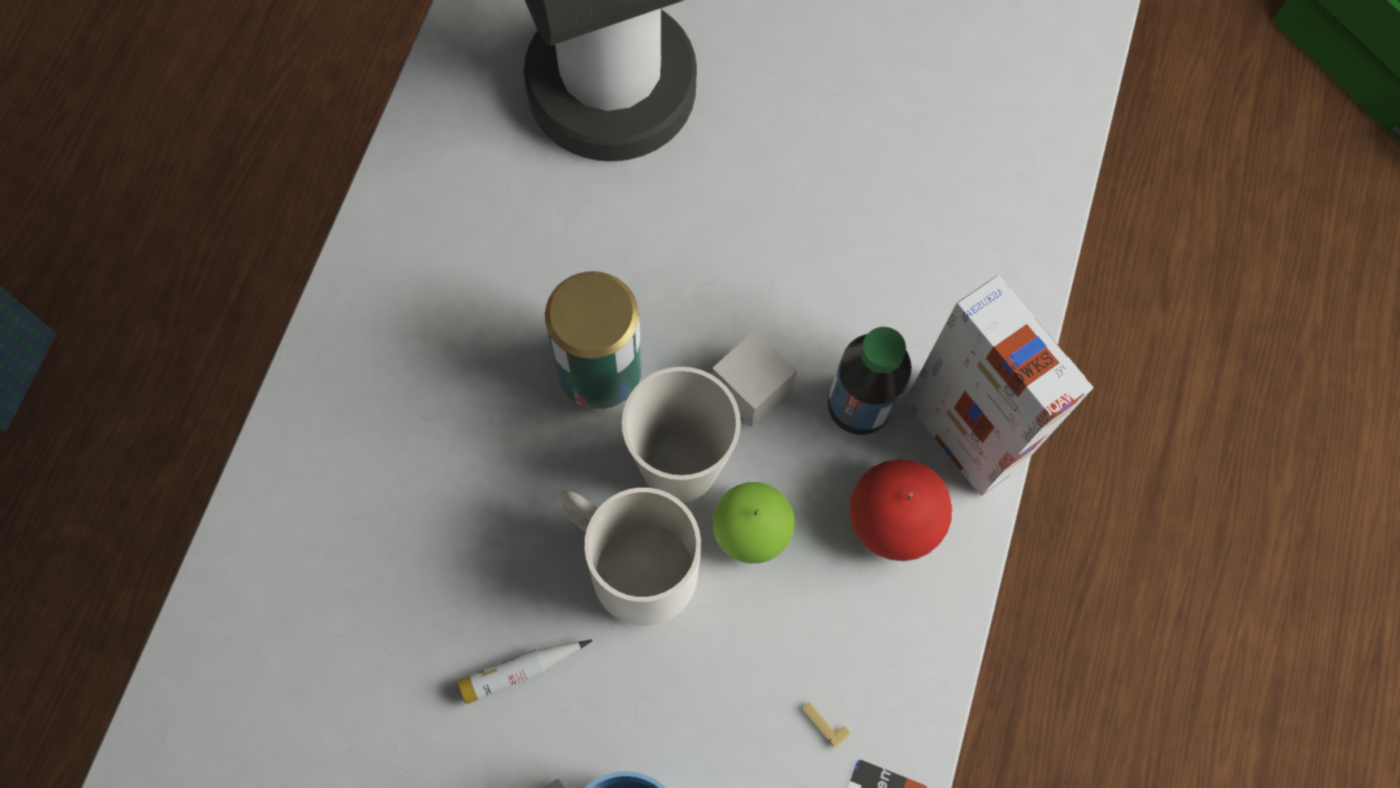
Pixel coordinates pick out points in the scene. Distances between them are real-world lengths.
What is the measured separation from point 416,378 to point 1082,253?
1.38m

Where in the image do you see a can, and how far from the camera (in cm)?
(595, 338), 92.9 cm

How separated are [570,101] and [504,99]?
0.07m

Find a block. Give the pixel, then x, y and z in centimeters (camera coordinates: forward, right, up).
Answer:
(755, 376), at (100.5, 4.2, 1.3)

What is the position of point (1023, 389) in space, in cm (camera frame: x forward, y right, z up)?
(84.9, 20.5, 0.3)

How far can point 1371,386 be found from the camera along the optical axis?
2.07 m

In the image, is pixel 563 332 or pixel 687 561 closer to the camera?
pixel 563 332

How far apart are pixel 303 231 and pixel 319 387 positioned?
3.768 feet

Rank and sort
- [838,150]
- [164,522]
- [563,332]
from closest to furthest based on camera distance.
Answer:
[563,332], [838,150], [164,522]

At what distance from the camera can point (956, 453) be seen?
1017mm

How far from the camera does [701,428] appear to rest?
101.1 centimetres

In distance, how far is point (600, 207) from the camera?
1097mm

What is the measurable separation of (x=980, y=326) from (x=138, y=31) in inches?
72.78

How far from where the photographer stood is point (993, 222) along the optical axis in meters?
1.10

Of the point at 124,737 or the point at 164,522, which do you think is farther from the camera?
the point at 164,522

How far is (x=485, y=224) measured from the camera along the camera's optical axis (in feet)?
3.58

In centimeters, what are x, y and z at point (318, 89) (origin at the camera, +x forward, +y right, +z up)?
(219.5, -62.6, 50.0)

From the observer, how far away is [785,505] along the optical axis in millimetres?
972

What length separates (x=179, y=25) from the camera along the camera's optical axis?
2.23 metres
